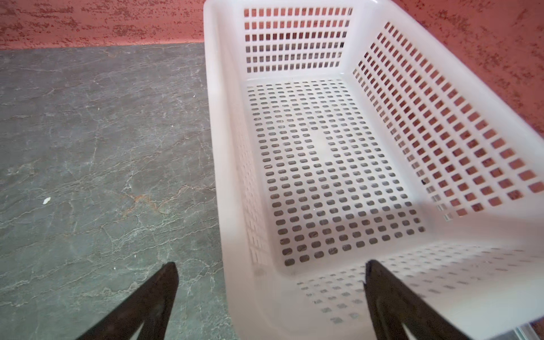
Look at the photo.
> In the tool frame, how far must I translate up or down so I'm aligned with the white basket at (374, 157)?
down 2.2 centimeters
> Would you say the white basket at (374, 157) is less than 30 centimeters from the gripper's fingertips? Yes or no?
yes
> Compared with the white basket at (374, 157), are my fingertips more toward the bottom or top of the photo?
bottom
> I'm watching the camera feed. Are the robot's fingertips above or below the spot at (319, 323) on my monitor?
above
